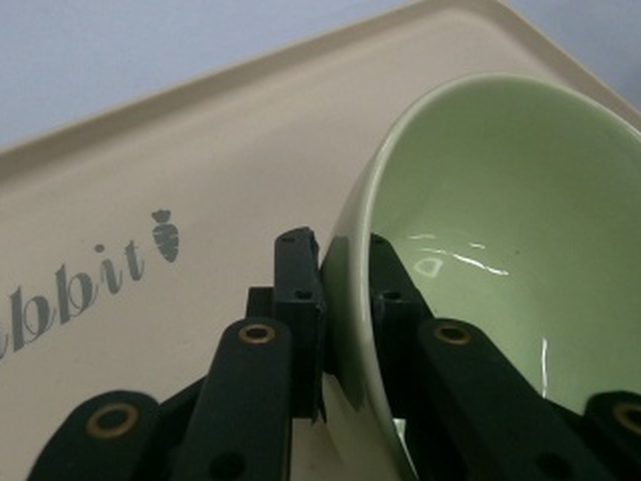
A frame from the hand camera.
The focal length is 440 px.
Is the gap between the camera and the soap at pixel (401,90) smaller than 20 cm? not in view
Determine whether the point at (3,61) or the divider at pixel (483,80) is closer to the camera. not in the image
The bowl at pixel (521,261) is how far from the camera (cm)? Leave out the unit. 14.4
